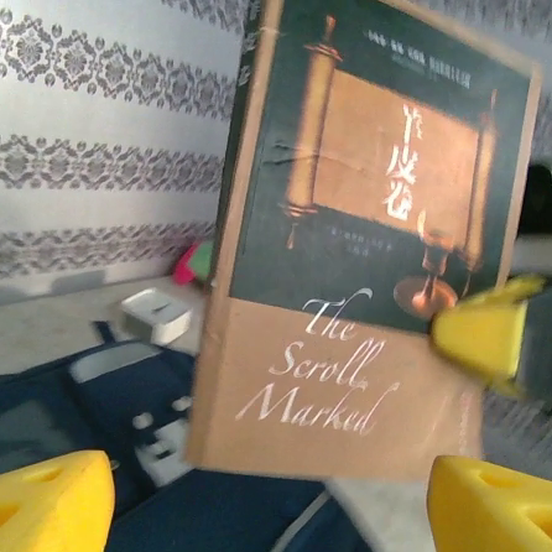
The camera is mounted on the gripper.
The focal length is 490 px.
Align with the book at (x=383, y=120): left or right?
right
In the wrist camera, up or down from the end effector centerline, how far is the book?
50mm up
Along the approach direction, how far is the book past the fingertips?
150mm
